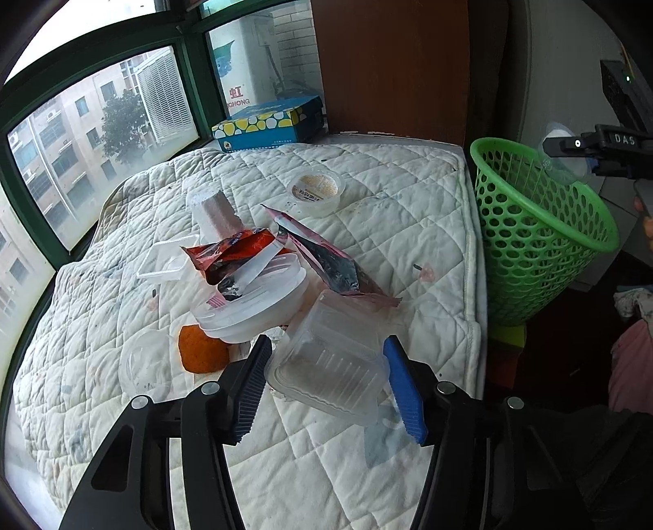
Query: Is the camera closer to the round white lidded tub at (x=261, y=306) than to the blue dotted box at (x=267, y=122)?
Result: yes
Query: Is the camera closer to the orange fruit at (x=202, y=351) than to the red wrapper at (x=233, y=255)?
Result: yes
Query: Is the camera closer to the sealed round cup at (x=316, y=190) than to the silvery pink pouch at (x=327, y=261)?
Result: no
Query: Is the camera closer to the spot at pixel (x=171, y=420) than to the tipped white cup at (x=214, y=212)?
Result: yes
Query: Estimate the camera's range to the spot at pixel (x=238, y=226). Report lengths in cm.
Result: The camera is 26.7cm from the spot at pixel (x=238, y=226).
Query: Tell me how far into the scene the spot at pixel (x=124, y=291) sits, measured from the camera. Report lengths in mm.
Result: The camera is 269mm from the spot at pixel (x=124, y=291).
